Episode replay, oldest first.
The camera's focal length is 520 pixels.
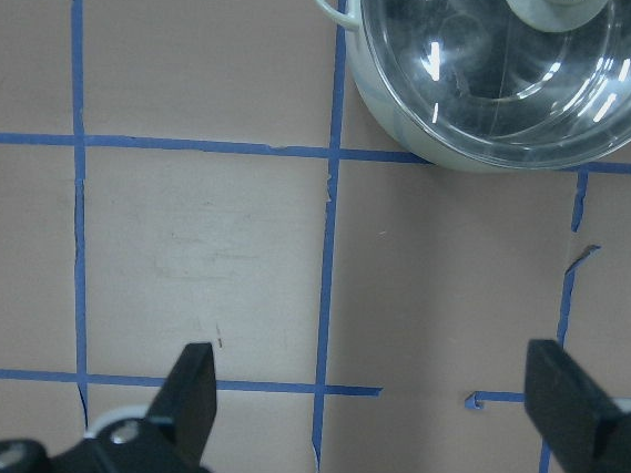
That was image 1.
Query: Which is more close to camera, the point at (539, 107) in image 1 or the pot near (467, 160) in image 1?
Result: pot near (467, 160) in image 1
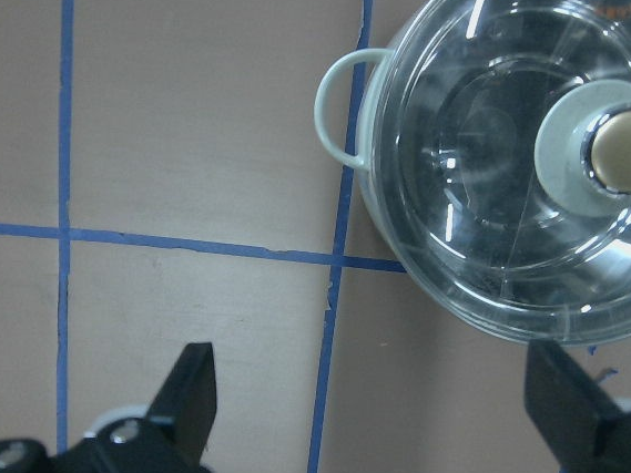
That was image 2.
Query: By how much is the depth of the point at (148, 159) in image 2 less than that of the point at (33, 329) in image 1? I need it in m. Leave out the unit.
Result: 0.077
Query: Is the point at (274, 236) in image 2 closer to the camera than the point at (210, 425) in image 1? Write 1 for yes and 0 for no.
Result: 0
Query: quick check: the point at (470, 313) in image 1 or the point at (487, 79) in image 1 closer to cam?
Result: point at (487, 79) in image 1
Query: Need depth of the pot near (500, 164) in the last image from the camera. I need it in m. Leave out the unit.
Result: 0.378
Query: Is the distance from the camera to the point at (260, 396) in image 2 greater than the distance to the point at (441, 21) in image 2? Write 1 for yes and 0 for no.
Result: 1
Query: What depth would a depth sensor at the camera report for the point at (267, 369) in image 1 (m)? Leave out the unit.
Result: 0.522
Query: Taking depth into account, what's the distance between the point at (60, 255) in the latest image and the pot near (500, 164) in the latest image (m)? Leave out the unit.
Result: 0.376
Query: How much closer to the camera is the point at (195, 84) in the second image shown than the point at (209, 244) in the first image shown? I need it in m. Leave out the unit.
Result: 0.075
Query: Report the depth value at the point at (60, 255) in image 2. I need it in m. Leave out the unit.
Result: 0.462
